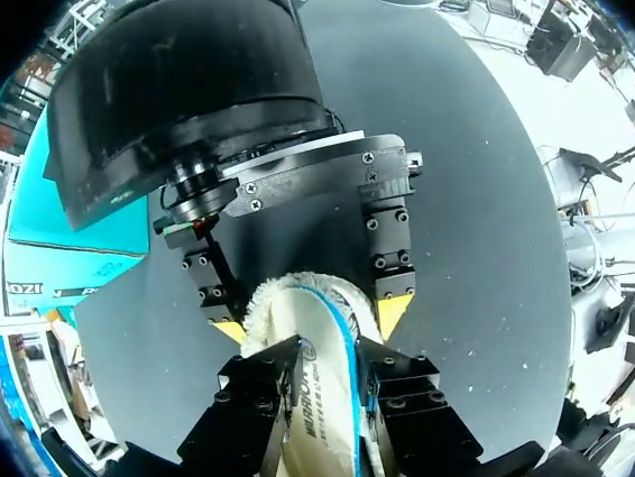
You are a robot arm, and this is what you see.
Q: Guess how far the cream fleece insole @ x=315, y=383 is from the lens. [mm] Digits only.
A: 95
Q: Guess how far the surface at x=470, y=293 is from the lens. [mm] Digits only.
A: 131
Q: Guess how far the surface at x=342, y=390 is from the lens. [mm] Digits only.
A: 89
